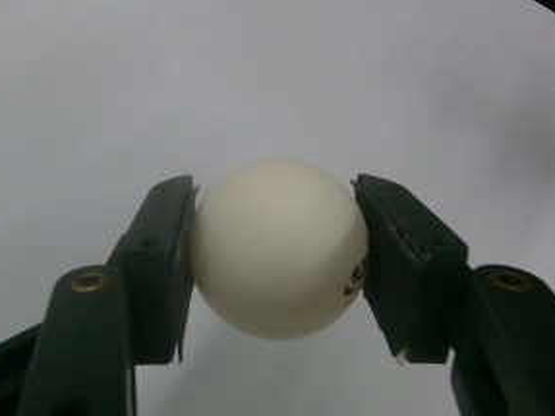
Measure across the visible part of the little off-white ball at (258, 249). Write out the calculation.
Actual size ≈ 3.2 cm
Edge pixels: (192, 249), (366, 249)
Apparent size = 366 - 192 = 174 px
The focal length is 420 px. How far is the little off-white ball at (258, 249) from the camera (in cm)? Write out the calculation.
Distance from the camera = focal length * actual size / apparent size = 420 * 3.2 / 174 = 7.7 cm
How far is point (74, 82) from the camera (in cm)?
21.5
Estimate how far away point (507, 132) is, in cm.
27.5
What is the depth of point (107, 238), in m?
0.180
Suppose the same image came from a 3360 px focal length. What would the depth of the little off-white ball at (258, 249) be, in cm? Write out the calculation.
Distance from the camera = focal length * actual size / apparent size = 3360 * 3.2 / 174 = 61.8 cm
